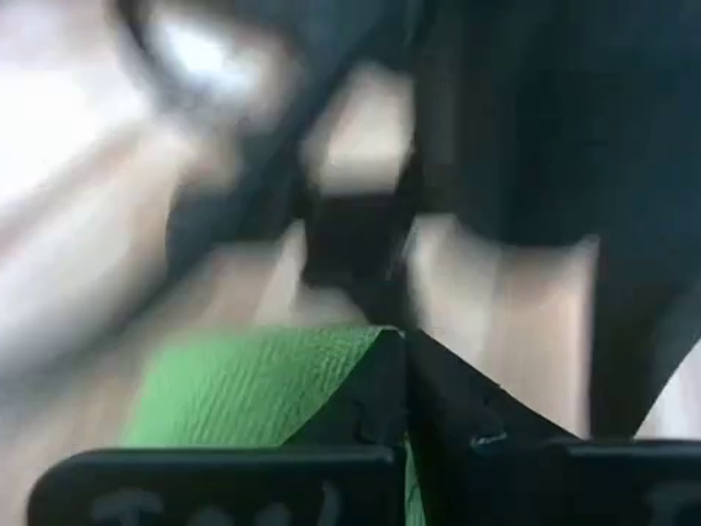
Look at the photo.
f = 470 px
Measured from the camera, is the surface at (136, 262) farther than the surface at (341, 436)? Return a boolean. True
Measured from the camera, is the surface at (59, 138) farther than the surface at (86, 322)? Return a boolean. True
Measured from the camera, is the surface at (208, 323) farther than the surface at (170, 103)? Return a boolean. False
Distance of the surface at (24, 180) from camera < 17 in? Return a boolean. True
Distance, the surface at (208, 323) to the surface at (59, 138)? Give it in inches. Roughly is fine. Approx. 5 in
